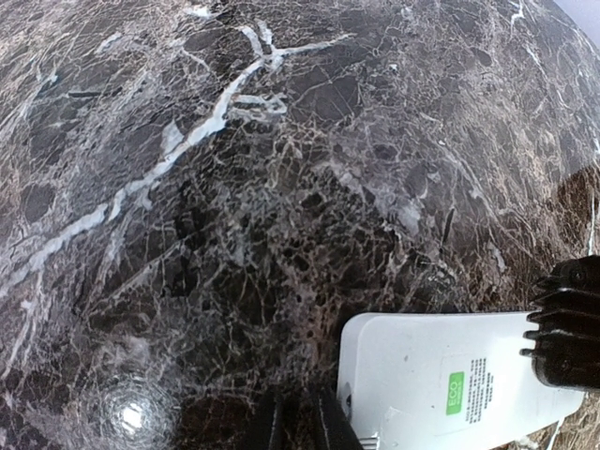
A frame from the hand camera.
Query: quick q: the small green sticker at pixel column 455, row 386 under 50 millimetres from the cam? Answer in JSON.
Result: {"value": false}
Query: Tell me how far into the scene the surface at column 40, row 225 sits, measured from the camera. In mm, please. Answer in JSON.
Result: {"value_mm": 94}
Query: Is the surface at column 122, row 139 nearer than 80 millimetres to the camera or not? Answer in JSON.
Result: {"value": false}
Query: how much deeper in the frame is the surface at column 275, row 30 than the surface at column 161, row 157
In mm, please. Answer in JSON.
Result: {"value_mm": 24}
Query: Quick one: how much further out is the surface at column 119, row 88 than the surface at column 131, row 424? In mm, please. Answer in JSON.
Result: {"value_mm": 28}
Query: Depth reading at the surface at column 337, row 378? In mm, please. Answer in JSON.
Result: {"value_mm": 101}
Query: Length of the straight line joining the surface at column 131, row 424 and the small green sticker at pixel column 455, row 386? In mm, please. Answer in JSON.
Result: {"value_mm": 109}
